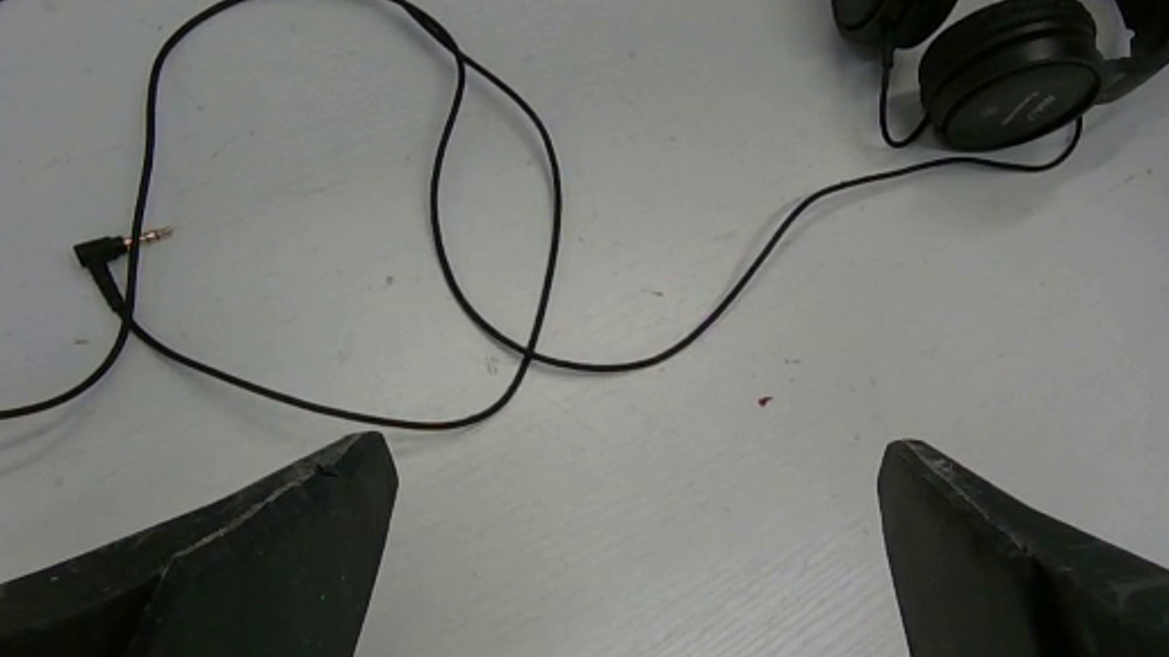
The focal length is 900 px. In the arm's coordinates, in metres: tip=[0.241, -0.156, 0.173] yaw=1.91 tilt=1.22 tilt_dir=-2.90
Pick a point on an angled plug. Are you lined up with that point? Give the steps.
Angled plug: at (108, 247)
Spot straight below the gripper: (516, 554)
Gap right in the picture ≈ -0.136 m
Gap up in the picture ≈ 0.089 m
Picture right, in the arm's axes = (cos(yaw), sin(yaw)) = (cos(1.91), sin(1.91)) = (-0.333, 0.943)
Picture up, in the arm's axes = (-sin(yaw), cos(yaw)) = (-0.943, -0.333)
Move = gap right · picture right + gap up · picture up = -0.136 · (-0.333, 0.943) + 0.089 · (-0.943, -0.333) = (-0.039, -0.158) m
Target = tip + move = (0.241, -0.156) + (-0.039, -0.158) = (0.202, -0.314) m
Length of the move = √((-0.039)² + (-0.158)²) = 0.163 m
Lined up (within 0.02 m)? 0.163 ≥ 0.02, so no
